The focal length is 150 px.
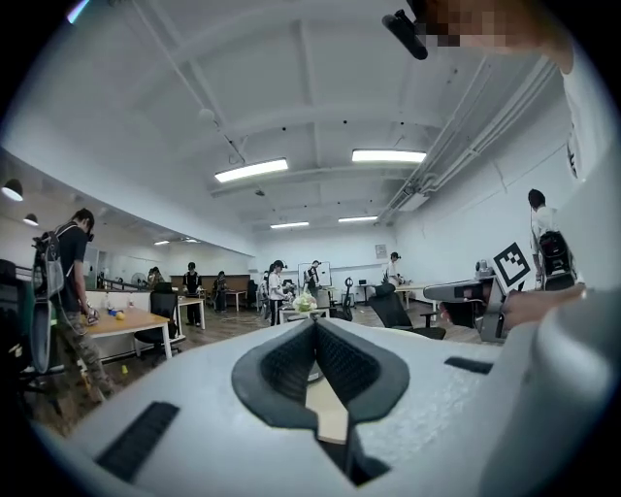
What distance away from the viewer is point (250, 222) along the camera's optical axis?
16.962 feet

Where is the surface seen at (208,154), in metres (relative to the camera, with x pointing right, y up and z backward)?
(-2.201, 1.959, -2.418)

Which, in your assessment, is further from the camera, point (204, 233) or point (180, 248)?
point (180, 248)

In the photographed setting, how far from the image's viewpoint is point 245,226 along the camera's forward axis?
5.450 meters

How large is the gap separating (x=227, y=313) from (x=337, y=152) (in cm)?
612.1

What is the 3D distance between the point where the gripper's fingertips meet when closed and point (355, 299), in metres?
5.806

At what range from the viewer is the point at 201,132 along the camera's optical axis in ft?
6.227

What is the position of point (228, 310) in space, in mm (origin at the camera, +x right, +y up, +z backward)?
(-3435, -2606, -5287)

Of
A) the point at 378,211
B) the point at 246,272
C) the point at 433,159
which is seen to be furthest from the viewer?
the point at 246,272

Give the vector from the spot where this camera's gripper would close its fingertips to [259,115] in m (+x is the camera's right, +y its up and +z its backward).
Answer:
(-0.871, 2.214, -1.746)

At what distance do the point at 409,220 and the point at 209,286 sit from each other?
28.084 ft

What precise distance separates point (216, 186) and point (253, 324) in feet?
12.865

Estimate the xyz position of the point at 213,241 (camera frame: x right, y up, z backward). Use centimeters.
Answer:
(-268.4, 15.8, -357.8)

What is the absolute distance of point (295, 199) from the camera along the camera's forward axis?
4398 millimetres

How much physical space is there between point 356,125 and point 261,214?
158.98 inches

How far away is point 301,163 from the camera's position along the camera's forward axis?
3.087m

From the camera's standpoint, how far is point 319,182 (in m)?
3.674

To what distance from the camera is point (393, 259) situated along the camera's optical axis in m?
3.865

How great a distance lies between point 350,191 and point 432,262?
124.08 inches

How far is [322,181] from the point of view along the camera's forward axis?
3.327m

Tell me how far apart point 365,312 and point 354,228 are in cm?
323.5

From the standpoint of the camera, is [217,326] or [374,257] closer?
[217,326]

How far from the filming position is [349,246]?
225.89 inches

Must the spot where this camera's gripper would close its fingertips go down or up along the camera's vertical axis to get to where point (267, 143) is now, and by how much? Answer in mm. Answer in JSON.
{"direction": "up", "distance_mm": 2104}

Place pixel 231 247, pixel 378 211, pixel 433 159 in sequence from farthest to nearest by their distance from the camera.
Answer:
pixel 378 211, pixel 231 247, pixel 433 159

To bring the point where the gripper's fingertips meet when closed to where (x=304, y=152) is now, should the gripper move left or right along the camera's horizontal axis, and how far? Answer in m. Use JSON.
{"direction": "left", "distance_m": 0.174}

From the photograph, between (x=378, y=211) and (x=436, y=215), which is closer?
(x=436, y=215)
